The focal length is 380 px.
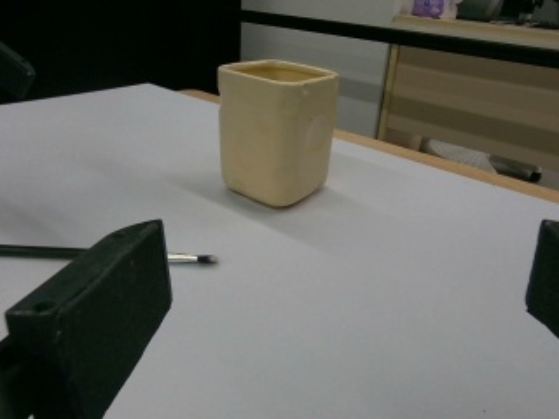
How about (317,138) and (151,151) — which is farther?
(151,151)

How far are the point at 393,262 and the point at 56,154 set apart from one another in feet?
1.19

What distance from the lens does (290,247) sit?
0.29 m

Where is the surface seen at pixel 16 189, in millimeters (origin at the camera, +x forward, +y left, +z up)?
(350, 227, 17)

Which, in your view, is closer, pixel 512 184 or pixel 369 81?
pixel 512 184

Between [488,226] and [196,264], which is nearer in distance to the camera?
[196,264]

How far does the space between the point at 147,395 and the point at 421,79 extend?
1.48m

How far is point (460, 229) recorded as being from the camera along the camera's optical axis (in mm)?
316

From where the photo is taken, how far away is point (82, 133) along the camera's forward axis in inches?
18.87

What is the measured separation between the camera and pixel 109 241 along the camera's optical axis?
0.08 metres

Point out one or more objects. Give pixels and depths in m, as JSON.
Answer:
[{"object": "brush", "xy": [60, 252], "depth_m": 0.269}, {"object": "cup", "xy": [276, 131], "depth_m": 0.293}]

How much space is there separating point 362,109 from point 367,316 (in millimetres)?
1464

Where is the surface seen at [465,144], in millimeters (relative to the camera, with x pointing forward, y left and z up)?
(1396, -715, 252)

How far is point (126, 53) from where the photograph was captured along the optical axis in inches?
60.26

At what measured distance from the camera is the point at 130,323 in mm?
76

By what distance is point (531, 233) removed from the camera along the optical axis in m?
0.31

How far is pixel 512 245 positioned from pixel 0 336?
0.35 meters

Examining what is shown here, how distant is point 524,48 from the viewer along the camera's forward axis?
913 mm
